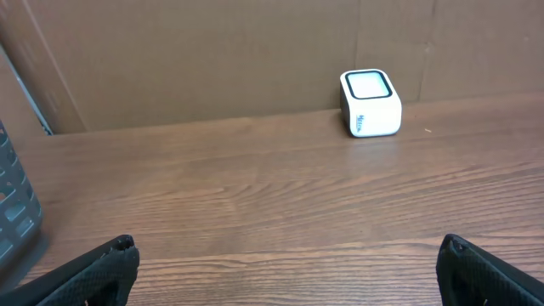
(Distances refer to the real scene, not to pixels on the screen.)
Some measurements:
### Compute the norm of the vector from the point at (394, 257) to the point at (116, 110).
~66.7 cm

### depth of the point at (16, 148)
~59.4 cm

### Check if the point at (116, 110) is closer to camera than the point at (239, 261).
No

